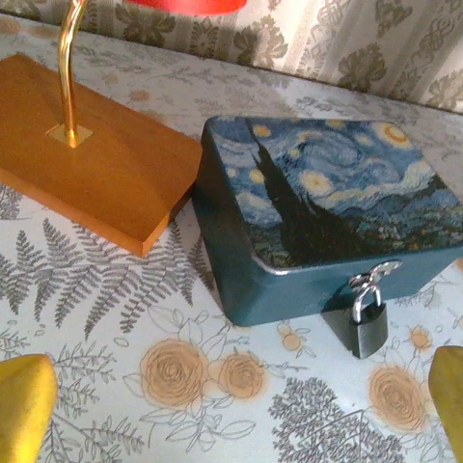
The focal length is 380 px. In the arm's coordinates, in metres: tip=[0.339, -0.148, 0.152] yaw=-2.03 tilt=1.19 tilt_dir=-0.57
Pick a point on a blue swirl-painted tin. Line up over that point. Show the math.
Blue swirl-painted tin: at (333, 208)
Going straight down, the gripper lands: below the picture
Gap right in the picture ≈ 0.075 m
Gap up in the picture ≈ 0.128 m
Picture right, in the arm's axes = (cos(yaw), sin(yaw)) = (cos(-2.03), sin(-2.03)) = (-0.443, -0.896)
Picture up, in the arm's axes = (-sin(yaw), cos(yaw)) = (0.896, -0.443)
Move = gap right · picture right + gap up · picture up = 0.075 · (-0.443, -0.896) + 0.128 · (0.896, -0.443) = (0.081, -0.124) m
Target = tip + move = (0.339, -0.148) + (0.081, -0.124) = (0.420, -0.272) m
Length of the move = √(0.081² + (-0.124)²) = 0.148 m
Lined up before moving (within 0.02 m)? 0.148 ≥ 0.02, so no
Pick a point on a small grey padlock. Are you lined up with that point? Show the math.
Small grey padlock: at (367, 323)
Going straight down, the gripper lands: below the picture
Gap right in the picture ≈ 0.114 m
Gap up in the picture ≈ 0.081 m
Picture right, in the arm's axes = (cos(yaw), sin(yaw)) = (cos(-2.03), sin(-2.03)) = (-0.443, -0.896)
Picture up, in the arm's axes = (-sin(yaw), cos(yaw)) = (0.896, -0.443)
Move = gap right · picture right + gap up · picture up = 0.114 · (-0.443, -0.896) + 0.081 · (0.896, -0.443) = (0.022, -0.138) m
Target = tip + move = (0.339, -0.148) + (0.022, -0.138) = (0.361, -0.286) m
Length of the move = √(0.022² + (-0.138)²) = 0.140 m
Lined up (within 0.02 m)? 0.140 ≥ 0.02, so no
